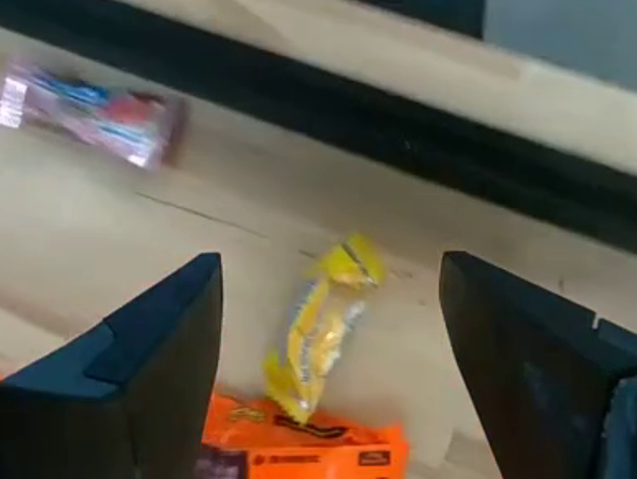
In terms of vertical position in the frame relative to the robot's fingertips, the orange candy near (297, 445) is further down.
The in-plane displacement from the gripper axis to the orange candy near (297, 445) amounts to 9 mm to the left and 66 mm down.
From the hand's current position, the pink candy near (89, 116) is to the left.
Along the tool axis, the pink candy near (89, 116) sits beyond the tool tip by 79 mm.
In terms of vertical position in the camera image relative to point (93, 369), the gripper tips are further up.
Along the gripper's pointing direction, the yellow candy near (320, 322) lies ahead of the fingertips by 40 mm.
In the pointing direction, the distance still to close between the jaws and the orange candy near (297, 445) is 20 mm.
